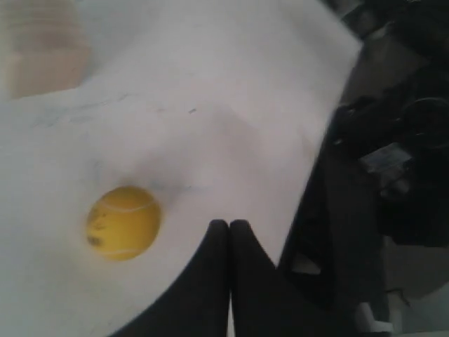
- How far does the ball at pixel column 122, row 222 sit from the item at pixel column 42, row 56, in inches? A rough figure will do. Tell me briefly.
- 6 in or so.
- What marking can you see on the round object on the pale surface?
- It has a thin, pale curved line across it.
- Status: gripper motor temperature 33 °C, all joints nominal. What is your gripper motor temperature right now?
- It is 33 °C.
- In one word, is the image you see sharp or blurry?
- Blurry
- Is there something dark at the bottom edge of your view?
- Yes, a dark pointed shape rises from the bottom edge.
